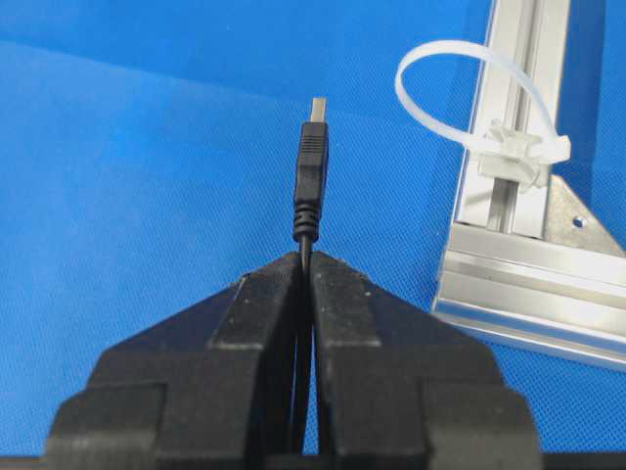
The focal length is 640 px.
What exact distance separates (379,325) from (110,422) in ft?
0.133

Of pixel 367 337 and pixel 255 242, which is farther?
pixel 255 242

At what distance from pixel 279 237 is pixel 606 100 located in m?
0.151

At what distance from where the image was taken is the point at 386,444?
0.214ft

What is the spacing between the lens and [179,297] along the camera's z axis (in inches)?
9.53

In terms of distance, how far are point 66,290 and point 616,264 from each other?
0.199 metres

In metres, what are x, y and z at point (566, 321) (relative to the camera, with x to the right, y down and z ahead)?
(0.083, 0.025, 0.204)

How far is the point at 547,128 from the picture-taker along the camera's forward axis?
207 mm

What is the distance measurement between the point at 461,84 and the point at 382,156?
51mm

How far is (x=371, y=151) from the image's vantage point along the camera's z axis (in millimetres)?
266

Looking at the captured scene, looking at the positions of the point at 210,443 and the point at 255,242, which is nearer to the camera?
the point at 210,443

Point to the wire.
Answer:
(310, 187)

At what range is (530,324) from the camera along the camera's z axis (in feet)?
0.682

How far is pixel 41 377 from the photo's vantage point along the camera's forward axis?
0.759 feet

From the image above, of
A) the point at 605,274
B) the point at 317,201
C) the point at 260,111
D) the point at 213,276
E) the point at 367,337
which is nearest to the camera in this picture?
the point at 367,337

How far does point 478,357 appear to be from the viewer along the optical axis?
0.259ft

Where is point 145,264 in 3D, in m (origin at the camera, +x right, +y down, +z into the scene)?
(-0.064, 0.008, 0.249)

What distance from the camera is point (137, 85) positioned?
0.289m
